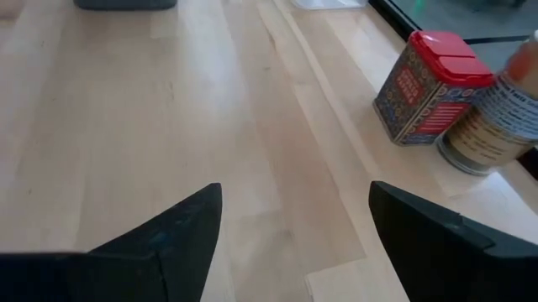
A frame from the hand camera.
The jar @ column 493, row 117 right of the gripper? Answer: Yes
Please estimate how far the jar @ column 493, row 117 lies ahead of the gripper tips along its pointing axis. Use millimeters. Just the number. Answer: 107
